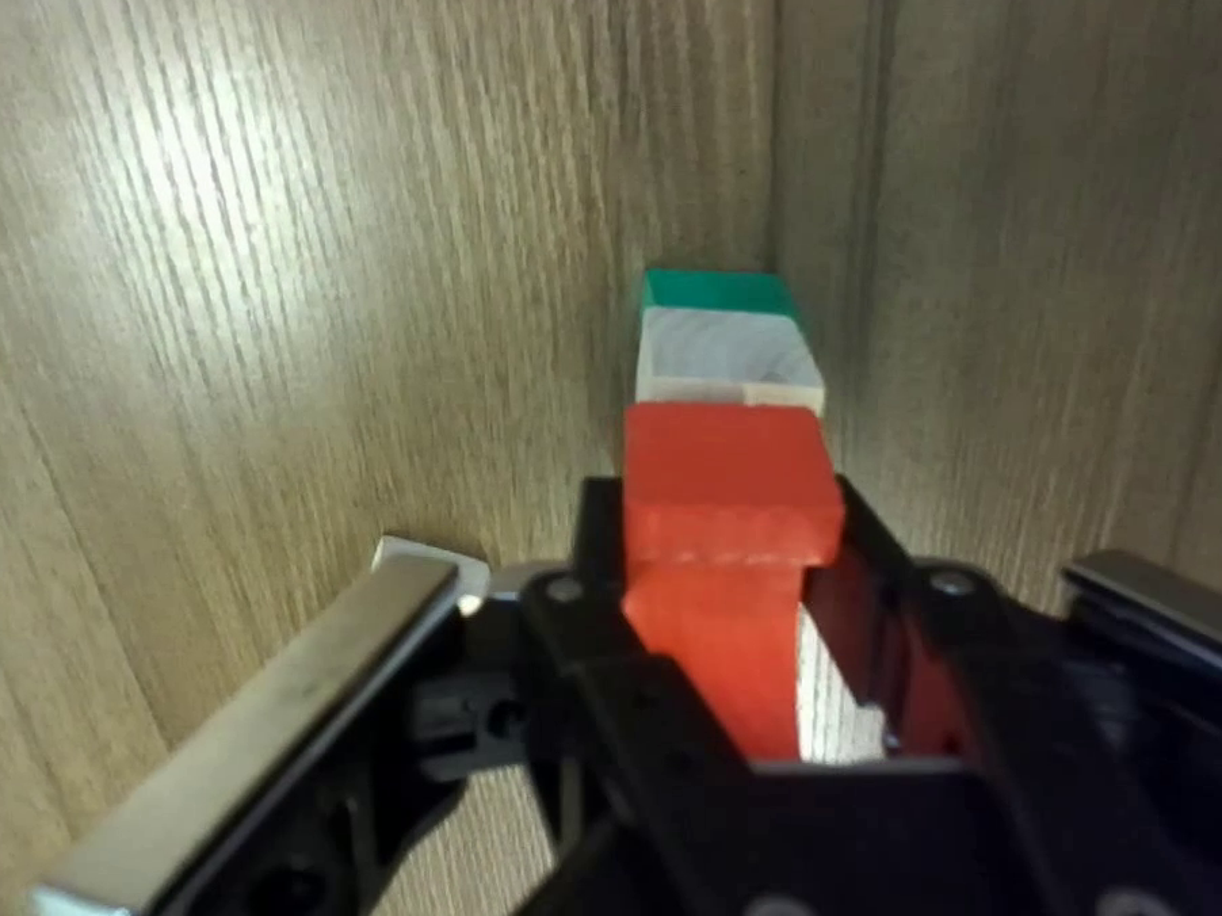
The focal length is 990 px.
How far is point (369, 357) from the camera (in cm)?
22.8
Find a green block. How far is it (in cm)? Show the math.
Pixel: (676, 287)
Opposite edges: (644, 286), (791, 299)
Size in the image = sqrt((791 - 644)**2 + (299 - 286)**2) = 148 px
Actual size ~ 3.1 cm
Distance = focal length * actual size / size in the image = 990 * 3.1 / 148 = 20.7 cm
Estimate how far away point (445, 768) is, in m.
0.119
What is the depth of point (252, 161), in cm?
20.4
